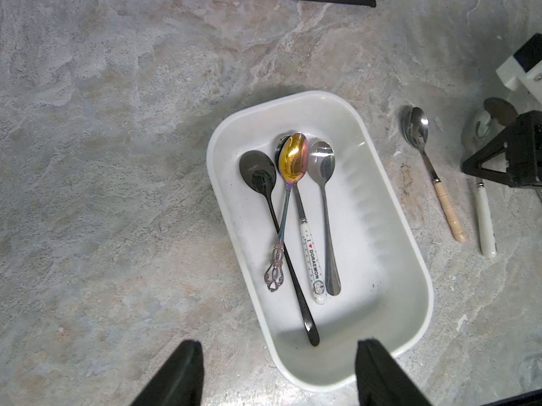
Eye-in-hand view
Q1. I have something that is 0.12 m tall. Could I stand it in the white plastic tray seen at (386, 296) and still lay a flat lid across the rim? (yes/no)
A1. No.

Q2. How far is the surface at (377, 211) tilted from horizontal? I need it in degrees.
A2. ~84 degrees.

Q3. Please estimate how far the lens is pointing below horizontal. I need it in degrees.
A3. ~76 degrees.

